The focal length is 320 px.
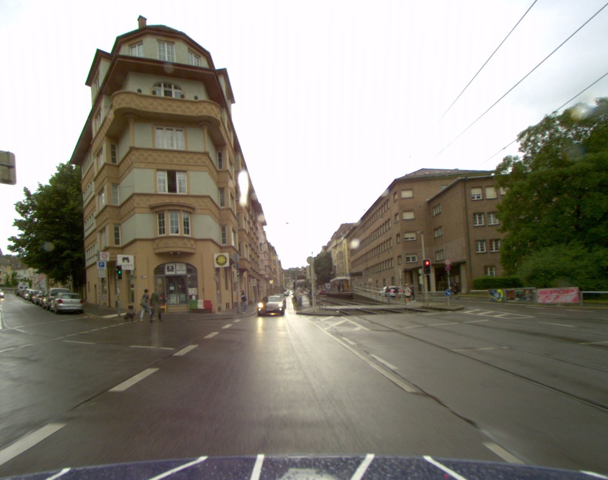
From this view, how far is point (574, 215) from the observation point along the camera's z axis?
27.9 metres

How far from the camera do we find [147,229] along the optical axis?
847 inches

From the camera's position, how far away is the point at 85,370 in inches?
246

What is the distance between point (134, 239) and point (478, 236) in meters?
40.0

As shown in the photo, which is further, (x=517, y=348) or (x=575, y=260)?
(x=575, y=260)

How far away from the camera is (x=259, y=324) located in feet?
50.0

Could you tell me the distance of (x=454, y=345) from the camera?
8829mm

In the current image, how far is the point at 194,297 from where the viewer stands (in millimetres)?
22140

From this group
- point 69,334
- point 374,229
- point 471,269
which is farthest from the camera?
point 374,229

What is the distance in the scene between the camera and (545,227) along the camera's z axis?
92.5 ft

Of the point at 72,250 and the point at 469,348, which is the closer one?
the point at 469,348

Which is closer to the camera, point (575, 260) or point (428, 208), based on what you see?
point (575, 260)

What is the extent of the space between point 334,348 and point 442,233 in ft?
149

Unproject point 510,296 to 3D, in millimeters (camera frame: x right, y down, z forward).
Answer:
(14062, 4093, 24340)

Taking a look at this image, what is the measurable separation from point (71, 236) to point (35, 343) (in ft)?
96.4

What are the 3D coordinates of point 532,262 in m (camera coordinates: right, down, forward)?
(16.08, 1.88, 25.81)

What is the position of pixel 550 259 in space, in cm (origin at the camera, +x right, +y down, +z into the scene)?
(1664, 158, 2495)

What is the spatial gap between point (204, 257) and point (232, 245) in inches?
164

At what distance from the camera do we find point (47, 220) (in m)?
32.2

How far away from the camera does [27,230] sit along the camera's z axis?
32368 millimetres

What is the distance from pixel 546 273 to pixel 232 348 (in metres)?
24.2

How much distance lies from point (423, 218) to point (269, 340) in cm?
4775

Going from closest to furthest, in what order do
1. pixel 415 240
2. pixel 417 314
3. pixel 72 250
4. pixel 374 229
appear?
pixel 417 314 < pixel 72 250 < pixel 415 240 < pixel 374 229
